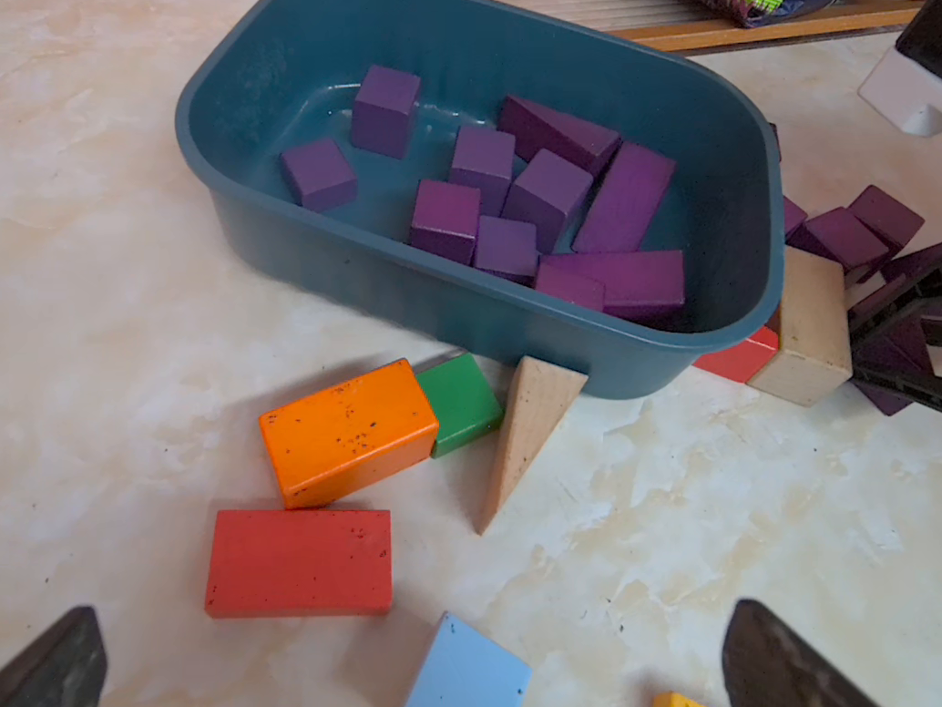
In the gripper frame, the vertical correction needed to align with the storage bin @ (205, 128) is 1.0 in up.
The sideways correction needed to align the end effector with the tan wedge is 1.7 in right.
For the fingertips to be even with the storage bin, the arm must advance 7.7 in.
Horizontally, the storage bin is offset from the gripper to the left.
